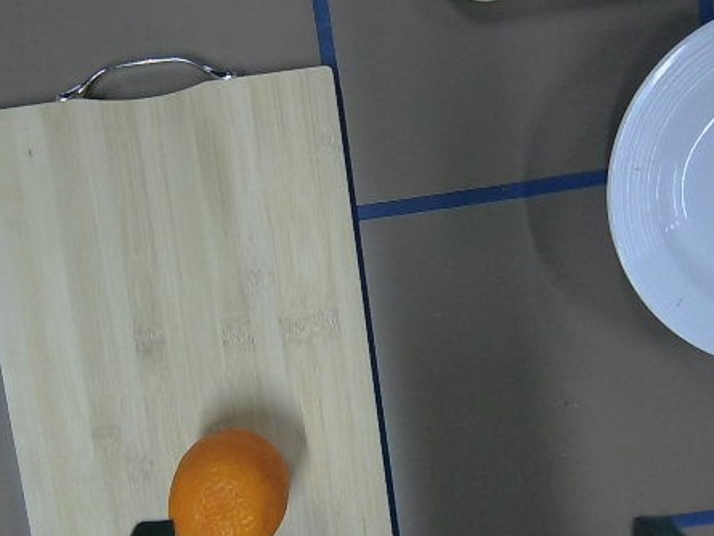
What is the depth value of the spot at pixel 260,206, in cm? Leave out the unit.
46.7
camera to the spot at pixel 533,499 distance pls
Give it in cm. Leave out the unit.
50.3
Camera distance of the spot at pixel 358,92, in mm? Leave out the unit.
474
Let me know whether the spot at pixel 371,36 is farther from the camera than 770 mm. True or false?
False
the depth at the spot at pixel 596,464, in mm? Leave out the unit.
501
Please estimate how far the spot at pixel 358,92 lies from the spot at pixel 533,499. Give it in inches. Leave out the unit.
11.6
